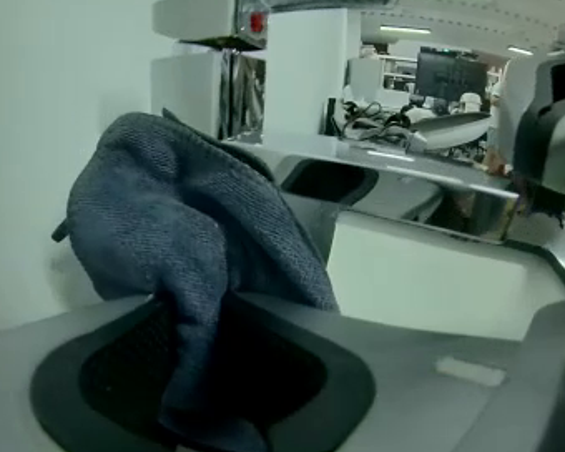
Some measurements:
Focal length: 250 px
How far off is the bunched blue-grey cloth at (188, 236) from whoever took this picture in inches?
=> ~3.7 inches
How far back from the lens is the faucet at (294, 2) in inches?
=> ~2.9 inches
Tell me the distance from the camera to the spot at pixel (329, 328). Measure in inches.
=> ~3.4 inches
